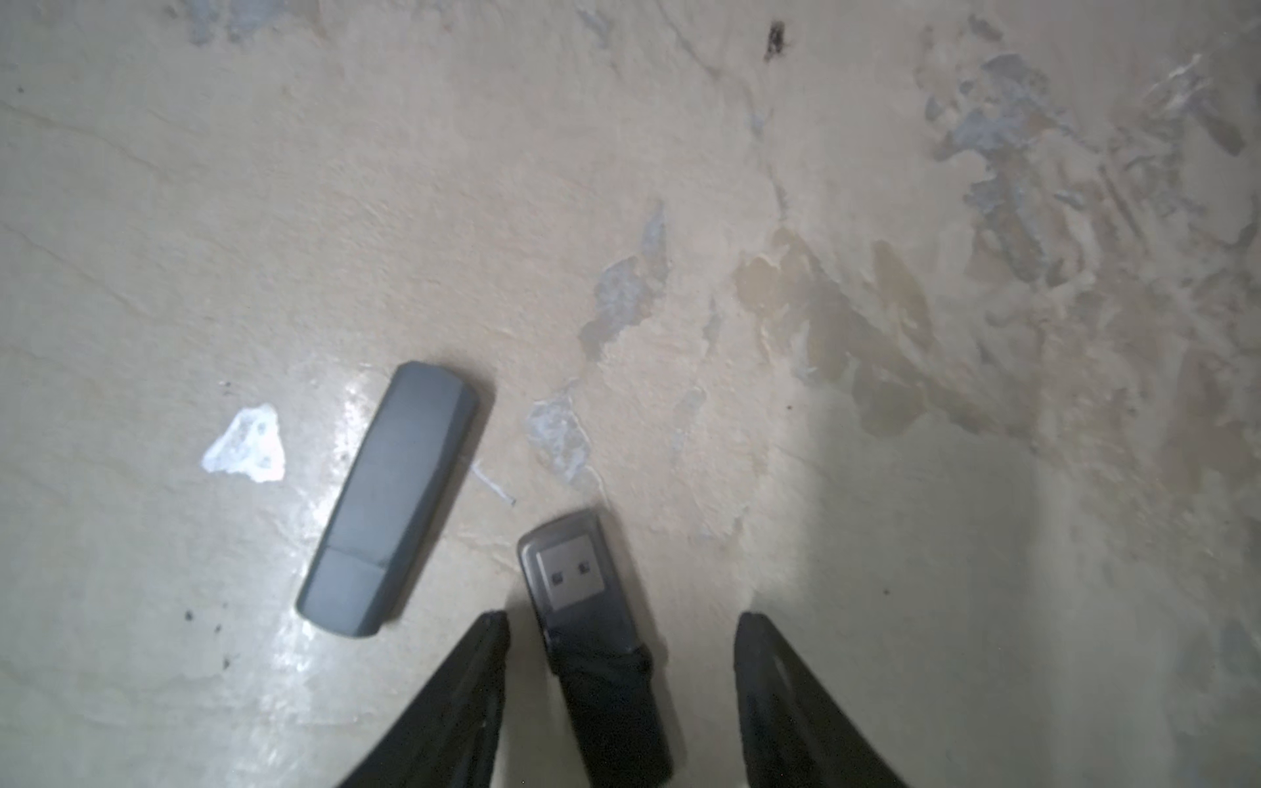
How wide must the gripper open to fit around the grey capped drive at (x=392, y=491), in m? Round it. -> ~0.02 m
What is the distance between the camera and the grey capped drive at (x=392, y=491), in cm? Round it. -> ~10 cm
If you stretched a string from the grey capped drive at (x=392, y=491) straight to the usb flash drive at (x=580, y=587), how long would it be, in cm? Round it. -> ~5 cm
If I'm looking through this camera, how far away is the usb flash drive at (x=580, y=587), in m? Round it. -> ~0.10 m
